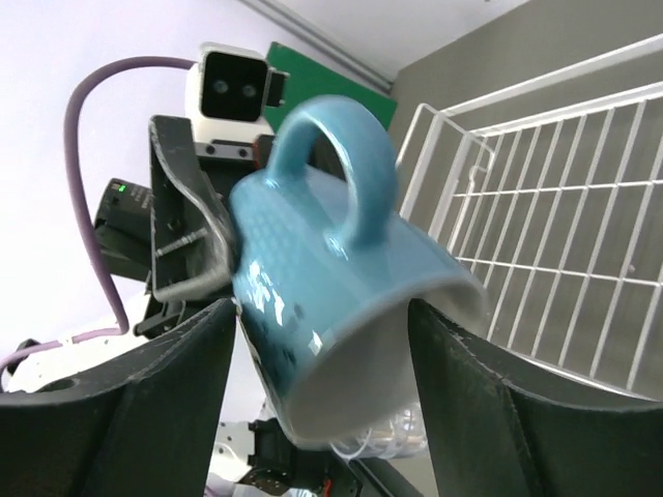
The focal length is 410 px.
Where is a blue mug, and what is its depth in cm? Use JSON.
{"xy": [333, 268], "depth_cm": 12.0}
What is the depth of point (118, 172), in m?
0.763
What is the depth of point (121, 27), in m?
0.742
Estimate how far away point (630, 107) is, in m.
0.414
